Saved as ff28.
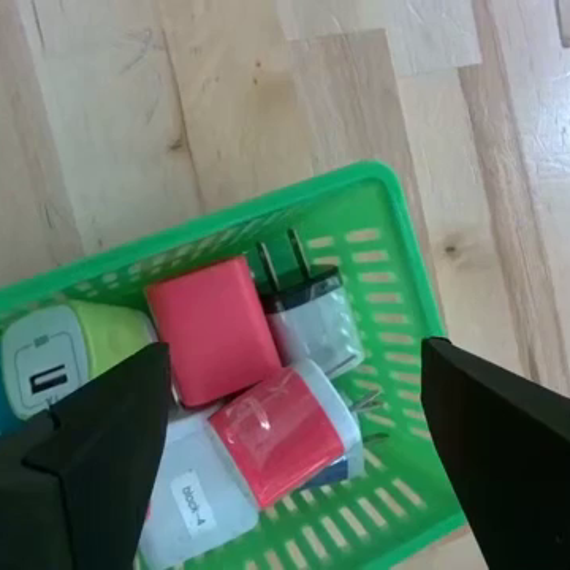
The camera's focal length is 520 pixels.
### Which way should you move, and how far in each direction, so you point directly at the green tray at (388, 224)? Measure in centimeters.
2.8 centimeters right and 1.8 centimeters up

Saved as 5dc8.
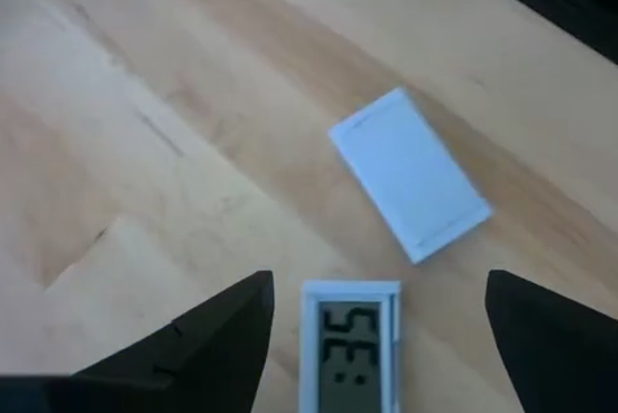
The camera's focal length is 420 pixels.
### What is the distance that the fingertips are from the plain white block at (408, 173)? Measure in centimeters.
5.8 centimeters

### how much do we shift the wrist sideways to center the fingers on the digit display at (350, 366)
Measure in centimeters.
0.8 centimeters left

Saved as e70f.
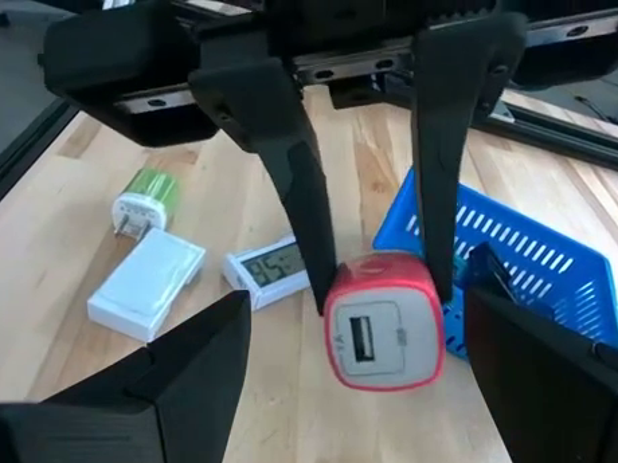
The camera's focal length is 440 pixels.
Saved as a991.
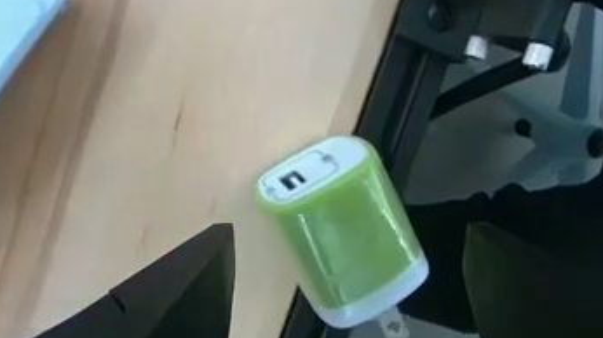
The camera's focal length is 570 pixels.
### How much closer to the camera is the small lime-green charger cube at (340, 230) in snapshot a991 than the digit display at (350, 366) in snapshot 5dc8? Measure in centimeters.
2.2 centimeters

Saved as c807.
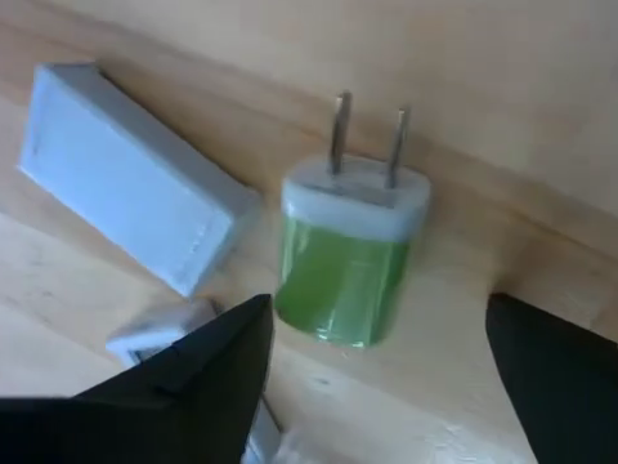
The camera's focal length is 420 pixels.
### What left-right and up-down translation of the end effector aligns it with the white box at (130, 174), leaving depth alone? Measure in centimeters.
6.2 centimeters left and 3.5 centimeters up

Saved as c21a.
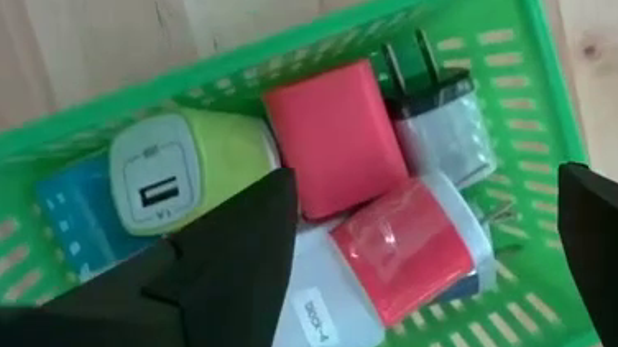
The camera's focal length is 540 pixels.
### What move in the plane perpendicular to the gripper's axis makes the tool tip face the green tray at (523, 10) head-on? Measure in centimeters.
2.6 centimeters right and 2.8 centimeters up

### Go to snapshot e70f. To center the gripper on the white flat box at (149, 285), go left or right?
left

